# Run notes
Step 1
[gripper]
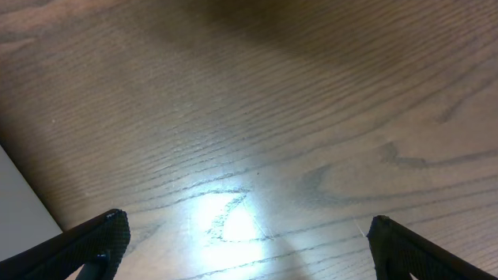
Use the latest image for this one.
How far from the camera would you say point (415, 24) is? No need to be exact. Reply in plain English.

About 199 mm.

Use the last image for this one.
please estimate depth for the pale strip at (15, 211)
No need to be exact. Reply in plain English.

Somewhere near 195 mm.

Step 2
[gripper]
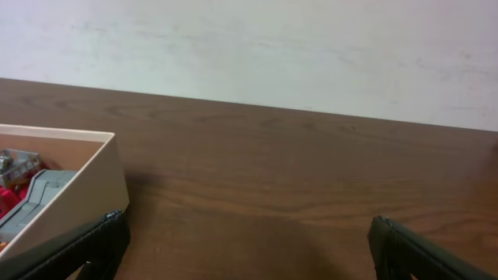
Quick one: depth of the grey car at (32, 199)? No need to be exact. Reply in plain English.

The depth is 223 mm.

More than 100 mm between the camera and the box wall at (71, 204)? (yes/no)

yes

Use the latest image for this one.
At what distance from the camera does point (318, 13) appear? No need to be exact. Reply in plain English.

Point (318, 13) sits about 492 mm away.

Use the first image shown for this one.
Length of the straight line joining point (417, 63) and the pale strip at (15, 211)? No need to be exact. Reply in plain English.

337 mm

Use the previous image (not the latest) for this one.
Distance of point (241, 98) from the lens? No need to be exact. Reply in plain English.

Point (241, 98) sits about 210 mm away.

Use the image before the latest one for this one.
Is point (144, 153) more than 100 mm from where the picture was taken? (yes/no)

yes

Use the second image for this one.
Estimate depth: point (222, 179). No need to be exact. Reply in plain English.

The camera is 377 mm from point (222, 179).

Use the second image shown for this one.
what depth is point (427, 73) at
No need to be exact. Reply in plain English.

537 mm or so.

